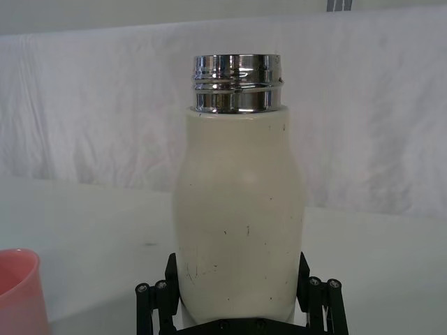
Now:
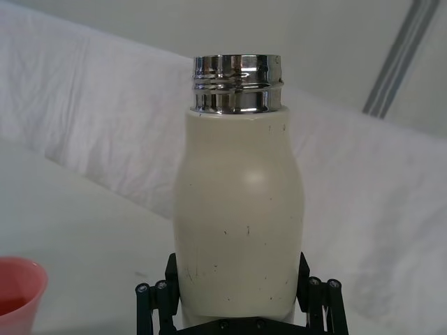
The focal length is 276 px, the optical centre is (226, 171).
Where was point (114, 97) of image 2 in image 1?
[74, 94]
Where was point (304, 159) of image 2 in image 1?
hidden
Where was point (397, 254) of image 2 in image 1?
[402, 144]
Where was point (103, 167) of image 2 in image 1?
[91, 168]
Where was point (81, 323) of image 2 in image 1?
[98, 299]
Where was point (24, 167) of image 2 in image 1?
[13, 191]
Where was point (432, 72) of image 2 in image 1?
out of view
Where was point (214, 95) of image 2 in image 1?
moved
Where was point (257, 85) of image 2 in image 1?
moved
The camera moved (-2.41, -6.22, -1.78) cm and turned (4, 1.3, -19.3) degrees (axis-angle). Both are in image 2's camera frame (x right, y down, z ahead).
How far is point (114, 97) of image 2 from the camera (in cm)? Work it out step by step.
Same point in image 1: (74, 94)
Lens distortion: small
With the camera's turn undone = (74, 94) rotated by (-4, -1.3, 19.3) degrees = (100, 67)
Disparity in y = 67 - 97 = -30 px
Pixels from centre = 67 - 171 = -104 px
Depth = (focal length × move down - pixels from centre × move ahead) / disparity = (276 × (-6.22) - (-104) × (-1.78)) / (-30) = (-1716.72 - 185.12) / (-30) = -1901.84 / (-30) = 63.4 cm
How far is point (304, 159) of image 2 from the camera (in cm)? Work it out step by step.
Same point in image 1: hidden, so can't triangulate
Depth ≈ 50.7 cm
